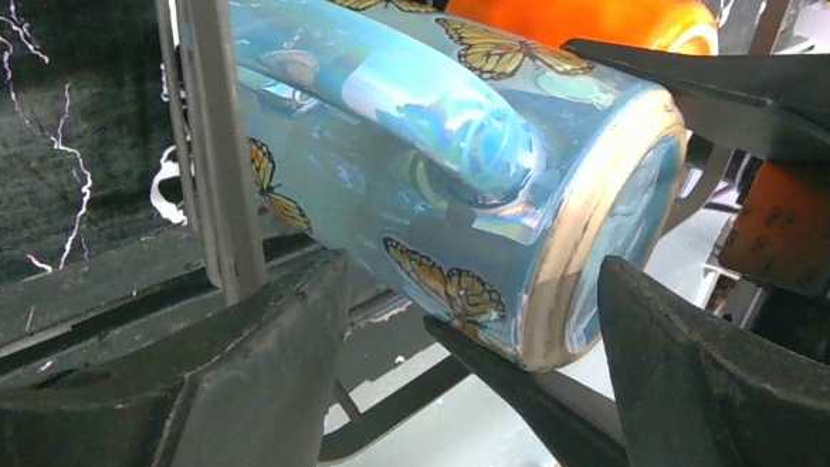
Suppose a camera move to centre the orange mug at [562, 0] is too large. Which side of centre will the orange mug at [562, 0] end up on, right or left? left
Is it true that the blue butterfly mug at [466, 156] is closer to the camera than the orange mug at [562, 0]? yes
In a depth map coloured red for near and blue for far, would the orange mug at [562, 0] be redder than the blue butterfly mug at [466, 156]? no
